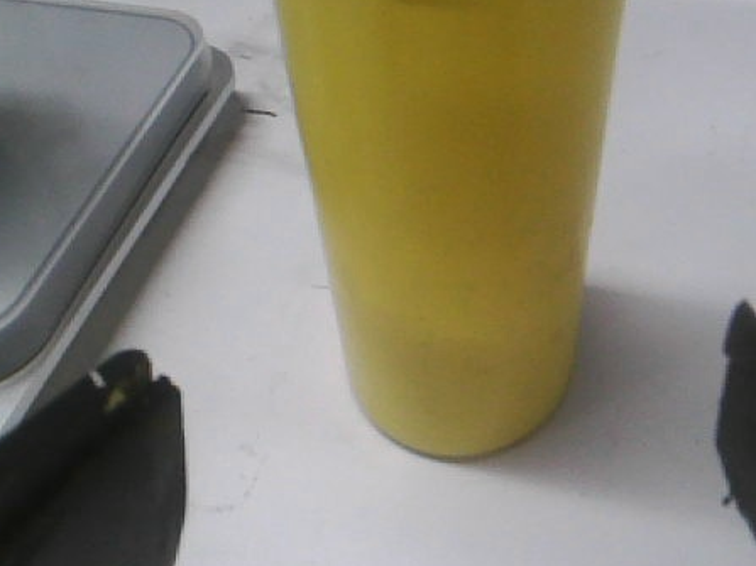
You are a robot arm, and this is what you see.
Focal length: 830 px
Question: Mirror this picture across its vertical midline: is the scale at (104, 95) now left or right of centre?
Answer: Right.

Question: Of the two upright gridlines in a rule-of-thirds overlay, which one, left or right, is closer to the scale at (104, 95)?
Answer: Left.

